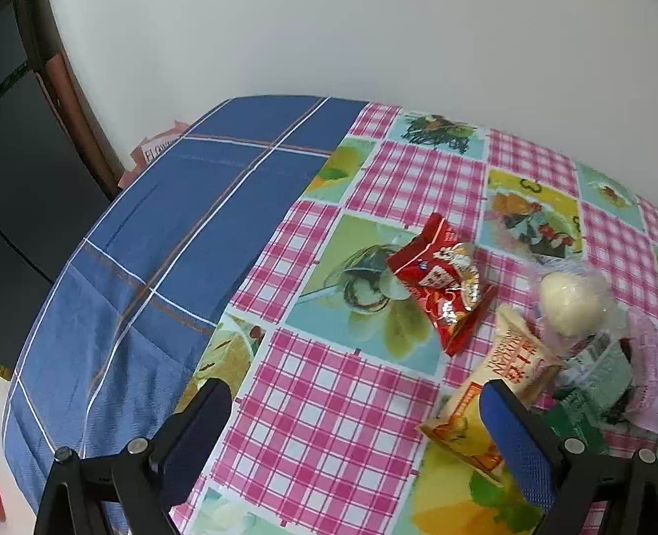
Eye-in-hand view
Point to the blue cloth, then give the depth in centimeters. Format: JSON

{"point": [167, 232], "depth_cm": 29.2}

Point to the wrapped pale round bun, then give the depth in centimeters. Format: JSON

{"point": [572, 302], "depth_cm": 15.5}

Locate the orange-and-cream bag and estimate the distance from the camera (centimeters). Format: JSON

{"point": [509, 361], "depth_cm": 14.7}

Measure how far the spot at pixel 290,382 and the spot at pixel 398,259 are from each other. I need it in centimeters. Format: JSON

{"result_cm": 10.8}

